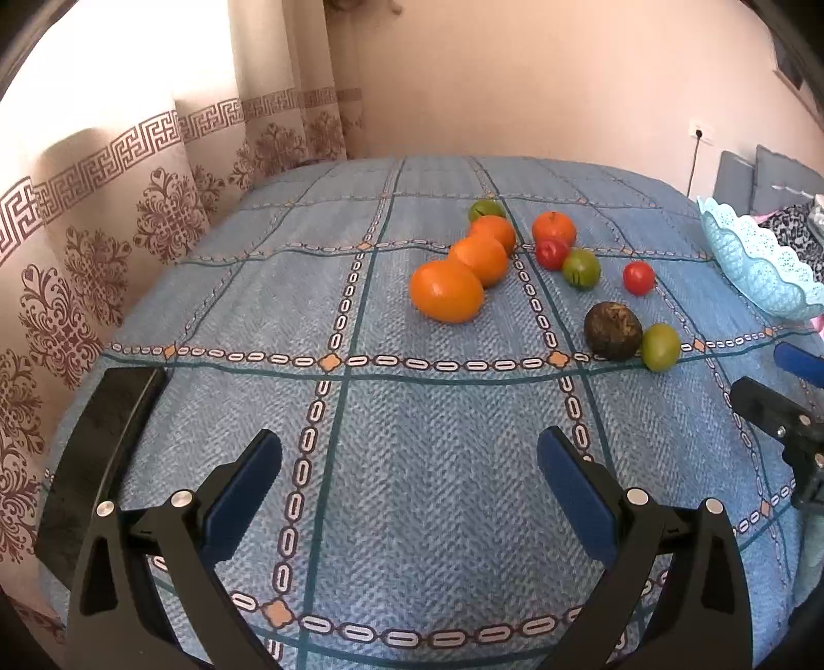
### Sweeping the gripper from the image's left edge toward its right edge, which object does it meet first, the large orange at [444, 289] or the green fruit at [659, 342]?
The large orange

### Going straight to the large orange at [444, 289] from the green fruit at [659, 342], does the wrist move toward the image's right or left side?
Left

